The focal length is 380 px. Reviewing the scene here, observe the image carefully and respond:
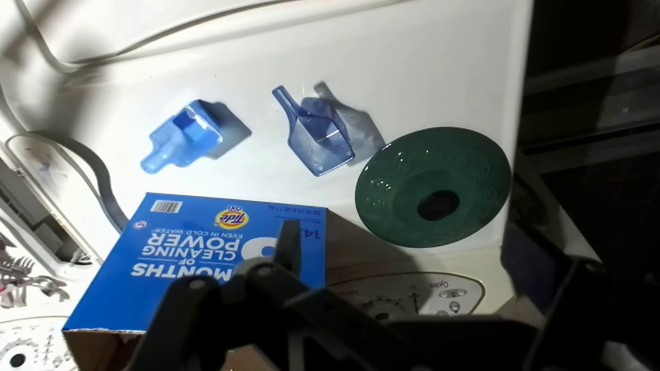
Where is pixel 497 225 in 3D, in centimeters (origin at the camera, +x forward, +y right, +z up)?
(66.0, 28.8, -6.5)

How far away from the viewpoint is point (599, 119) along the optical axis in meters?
1.45

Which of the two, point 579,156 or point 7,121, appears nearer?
point 7,121

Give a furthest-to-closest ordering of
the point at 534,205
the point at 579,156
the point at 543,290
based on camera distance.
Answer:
1. the point at 579,156
2. the point at 534,205
3. the point at 543,290

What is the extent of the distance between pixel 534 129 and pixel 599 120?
0.24m

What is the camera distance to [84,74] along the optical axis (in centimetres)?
49.0

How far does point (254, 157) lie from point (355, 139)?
0.503 feet

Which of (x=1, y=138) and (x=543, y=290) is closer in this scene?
(x=543, y=290)

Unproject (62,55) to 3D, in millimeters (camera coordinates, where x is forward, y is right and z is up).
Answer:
(482, -345, 170)

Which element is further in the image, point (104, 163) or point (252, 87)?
point (104, 163)

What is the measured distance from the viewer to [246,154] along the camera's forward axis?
566 mm

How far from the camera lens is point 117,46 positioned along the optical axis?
472 mm

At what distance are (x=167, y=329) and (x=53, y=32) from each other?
54.4 cm

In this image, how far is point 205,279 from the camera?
0.11 metres

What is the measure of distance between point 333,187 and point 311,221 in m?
0.07

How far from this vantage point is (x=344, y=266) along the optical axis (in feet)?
2.34

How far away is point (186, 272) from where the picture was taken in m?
0.47

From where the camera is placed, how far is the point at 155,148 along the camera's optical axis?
51.2 cm

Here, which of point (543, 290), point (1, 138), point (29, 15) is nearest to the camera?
point (543, 290)

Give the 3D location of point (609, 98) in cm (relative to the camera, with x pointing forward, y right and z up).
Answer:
(140.0, 102.2, 33.3)

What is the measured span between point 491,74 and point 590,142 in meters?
1.29

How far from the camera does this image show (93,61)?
1.583 feet

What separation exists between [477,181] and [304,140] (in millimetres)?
278
